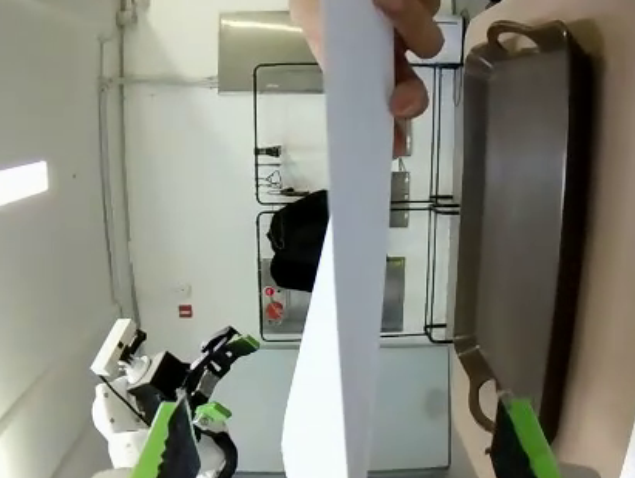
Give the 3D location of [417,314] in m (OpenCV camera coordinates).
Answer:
(0.827, 0.625, 4.521)

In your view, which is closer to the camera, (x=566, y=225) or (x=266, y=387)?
(x=566, y=225)

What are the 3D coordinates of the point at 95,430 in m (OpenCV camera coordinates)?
(-1.659, 1.408, 3.742)

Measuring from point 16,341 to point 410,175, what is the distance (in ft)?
9.841

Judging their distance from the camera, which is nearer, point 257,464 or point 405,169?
point 405,169

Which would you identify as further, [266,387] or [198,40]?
[266,387]

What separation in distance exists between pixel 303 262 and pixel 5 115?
2.285 m

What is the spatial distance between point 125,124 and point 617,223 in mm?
4299

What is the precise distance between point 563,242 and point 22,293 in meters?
3.090

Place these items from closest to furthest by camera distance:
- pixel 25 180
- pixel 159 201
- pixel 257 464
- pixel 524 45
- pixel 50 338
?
pixel 524 45 → pixel 25 180 → pixel 50 338 → pixel 159 201 → pixel 257 464

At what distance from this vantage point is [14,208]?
2758 millimetres

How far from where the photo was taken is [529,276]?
508 millimetres

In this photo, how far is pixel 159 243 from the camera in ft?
14.443

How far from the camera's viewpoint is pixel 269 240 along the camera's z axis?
415.4 centimetres

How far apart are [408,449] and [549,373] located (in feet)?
15.342

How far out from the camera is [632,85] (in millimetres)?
318

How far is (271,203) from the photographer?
4.253 meters

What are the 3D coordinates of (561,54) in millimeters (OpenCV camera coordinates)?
(200, -153, 413)

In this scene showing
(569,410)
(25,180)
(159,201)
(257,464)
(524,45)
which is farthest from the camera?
(257,464)

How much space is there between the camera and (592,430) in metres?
0.377

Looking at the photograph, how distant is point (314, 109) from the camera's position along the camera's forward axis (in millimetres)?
4092

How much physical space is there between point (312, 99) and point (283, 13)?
2.303 feet

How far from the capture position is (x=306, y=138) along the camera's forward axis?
162.92 inches
